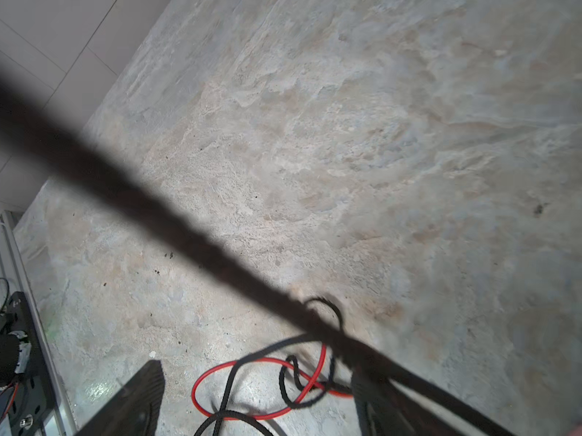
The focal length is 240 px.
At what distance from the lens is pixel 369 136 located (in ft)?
0.811

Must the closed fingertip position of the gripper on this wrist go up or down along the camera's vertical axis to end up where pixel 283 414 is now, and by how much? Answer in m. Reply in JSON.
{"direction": "down", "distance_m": 0.092}

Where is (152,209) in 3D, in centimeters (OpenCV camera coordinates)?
(-18.4, -1.1, 30.3)

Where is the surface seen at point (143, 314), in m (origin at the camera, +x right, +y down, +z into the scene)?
(-0.171, 0.105, 0.257)

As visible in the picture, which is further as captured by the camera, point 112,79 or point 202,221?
point 112,79

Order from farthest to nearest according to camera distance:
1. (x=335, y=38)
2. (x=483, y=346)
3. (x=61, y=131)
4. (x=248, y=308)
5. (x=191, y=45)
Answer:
1. (x=61, y=131)
2. (x=191, y=45)
3. (x=335, y=38)
4. (x=248, y=308)
5. (x=483, y=346)

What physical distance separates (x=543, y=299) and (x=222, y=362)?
23.9 cm

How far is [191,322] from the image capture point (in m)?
0.238

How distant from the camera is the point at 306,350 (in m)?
0.202

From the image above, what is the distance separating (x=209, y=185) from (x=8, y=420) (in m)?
0.393

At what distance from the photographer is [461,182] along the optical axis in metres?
0.213

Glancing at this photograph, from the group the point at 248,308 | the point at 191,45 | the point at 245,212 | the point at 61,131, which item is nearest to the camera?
the point at 248,308

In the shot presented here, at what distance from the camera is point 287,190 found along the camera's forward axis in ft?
0.833

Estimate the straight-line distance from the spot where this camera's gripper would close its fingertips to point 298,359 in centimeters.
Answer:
12.5

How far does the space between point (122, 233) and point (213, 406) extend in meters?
0.237

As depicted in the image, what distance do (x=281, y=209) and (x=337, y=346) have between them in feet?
0.409

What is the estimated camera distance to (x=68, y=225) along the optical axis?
349 mm

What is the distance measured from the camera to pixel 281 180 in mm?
260

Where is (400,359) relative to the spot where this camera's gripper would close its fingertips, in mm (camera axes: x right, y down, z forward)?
(92, 40, 94)

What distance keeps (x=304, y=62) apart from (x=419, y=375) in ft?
1.004

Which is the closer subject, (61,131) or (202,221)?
(202,221)

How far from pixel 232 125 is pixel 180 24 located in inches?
9.94

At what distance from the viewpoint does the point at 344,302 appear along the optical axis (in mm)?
206

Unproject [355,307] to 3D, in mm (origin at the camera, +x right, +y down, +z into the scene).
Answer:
(50, 68, 203)

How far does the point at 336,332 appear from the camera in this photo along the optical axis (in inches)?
7.87

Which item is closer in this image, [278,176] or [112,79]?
[278,176]

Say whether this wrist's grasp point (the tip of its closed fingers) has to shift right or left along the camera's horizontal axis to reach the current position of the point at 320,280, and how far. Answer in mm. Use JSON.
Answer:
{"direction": "right", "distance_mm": 39}
